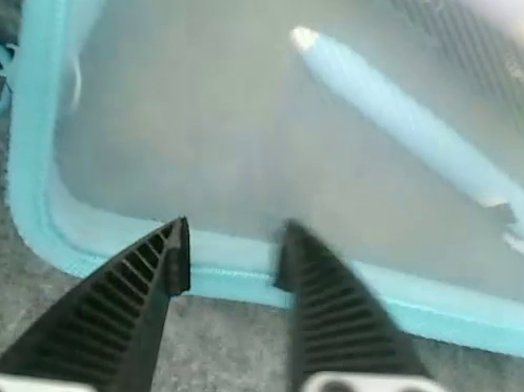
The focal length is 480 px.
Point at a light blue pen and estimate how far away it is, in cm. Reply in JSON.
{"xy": [409, 135], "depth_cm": 14.1}
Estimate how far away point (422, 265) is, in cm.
14.8
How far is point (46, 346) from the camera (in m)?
0.08
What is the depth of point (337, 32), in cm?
13.6
